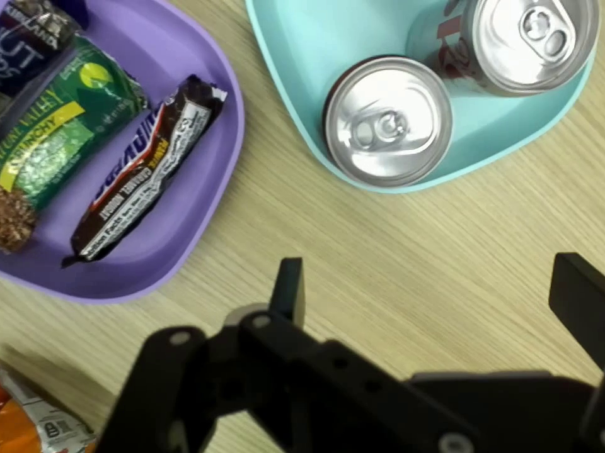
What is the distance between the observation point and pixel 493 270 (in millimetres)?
320

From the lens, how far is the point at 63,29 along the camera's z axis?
26.1cm

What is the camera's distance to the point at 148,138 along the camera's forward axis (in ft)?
0.89

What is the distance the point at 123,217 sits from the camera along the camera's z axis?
0.28 m

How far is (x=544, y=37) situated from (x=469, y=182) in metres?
0.13

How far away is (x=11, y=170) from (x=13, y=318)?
0.366 ft

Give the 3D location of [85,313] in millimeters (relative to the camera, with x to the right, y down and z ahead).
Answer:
(-145, 58, 324)

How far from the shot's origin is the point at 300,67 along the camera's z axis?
11.04 inches

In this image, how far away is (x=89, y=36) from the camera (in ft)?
0.91

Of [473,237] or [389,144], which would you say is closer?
[389,144]

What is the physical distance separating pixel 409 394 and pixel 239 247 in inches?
9.44

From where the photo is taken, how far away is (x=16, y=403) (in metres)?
0.30

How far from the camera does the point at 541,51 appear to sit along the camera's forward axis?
0.18 m

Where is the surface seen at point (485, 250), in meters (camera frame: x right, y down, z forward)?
(0.129, 0.017, 0.316)

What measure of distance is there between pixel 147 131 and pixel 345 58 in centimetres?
12.4

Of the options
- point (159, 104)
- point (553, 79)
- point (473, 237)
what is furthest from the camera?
point (473, 237)

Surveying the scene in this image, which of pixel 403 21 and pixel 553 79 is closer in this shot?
pixel 553 79

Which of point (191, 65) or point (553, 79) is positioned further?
point (191, 65)

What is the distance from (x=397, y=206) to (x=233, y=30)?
149mm

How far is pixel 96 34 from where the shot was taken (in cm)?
27.6

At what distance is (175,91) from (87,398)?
0.23 metres

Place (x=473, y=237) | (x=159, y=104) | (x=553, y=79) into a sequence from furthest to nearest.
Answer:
(x=473, y=237)
(x=159, y=104)
(x=553, y=79)

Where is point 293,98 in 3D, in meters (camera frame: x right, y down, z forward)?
(-0.004, -0.073, 0.265)
